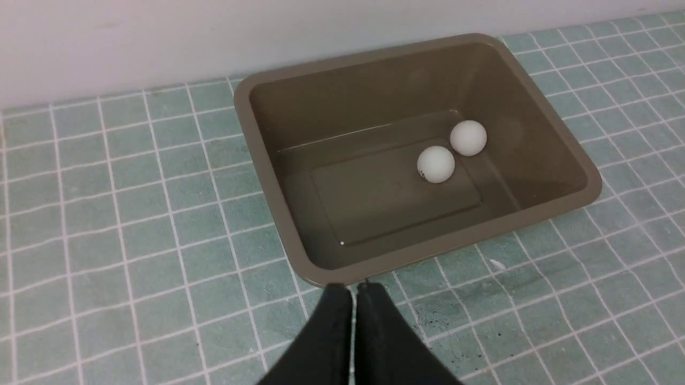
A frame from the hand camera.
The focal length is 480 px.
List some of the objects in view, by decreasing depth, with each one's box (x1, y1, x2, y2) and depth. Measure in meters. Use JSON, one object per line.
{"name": "brown plastic bin", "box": [235, 34, 602, 286], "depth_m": 0.554}
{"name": "white ball", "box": [450, 120, 487, 156], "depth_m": 0.545}
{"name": "white ball", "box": [417, 145, 455, 183], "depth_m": 0.514}

